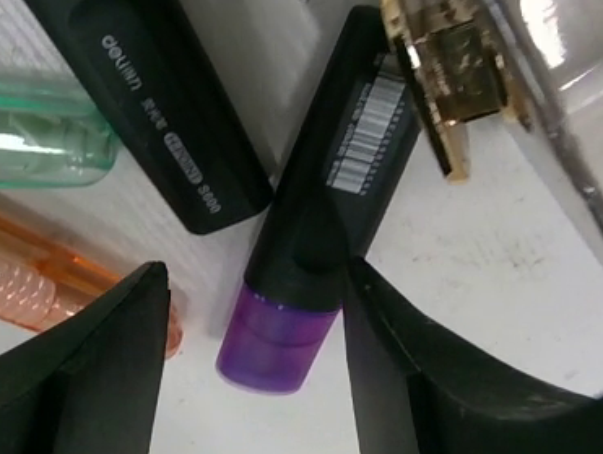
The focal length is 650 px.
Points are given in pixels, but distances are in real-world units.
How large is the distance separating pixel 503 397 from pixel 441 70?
51 millimetres

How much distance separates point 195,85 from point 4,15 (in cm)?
4.4

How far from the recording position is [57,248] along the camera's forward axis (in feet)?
0.538

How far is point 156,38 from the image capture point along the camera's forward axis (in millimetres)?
123

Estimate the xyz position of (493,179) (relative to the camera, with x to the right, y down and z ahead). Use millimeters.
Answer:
(48, -12, 163)

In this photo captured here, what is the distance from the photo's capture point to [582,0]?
137mm

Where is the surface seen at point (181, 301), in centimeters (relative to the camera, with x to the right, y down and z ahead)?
(-3.4, 2.1, 18.0)

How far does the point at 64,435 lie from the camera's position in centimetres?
7.8

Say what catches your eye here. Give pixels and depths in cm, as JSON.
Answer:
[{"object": "purple-capped black marker", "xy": [324, 202], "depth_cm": 14.7}, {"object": "yellow highlighter", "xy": [104, 23], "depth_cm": 11.9}]

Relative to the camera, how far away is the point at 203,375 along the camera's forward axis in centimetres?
19.8

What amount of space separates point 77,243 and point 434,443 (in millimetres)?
126

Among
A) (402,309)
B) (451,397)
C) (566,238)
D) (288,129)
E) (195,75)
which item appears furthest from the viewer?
(566,238)

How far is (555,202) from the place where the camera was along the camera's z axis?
0.168 m

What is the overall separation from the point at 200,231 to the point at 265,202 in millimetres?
17

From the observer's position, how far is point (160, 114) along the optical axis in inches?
5.22

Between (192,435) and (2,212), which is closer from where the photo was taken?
(2,212)

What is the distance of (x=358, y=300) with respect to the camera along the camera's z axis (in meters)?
0.120

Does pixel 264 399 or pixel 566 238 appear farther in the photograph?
pixel 264 399
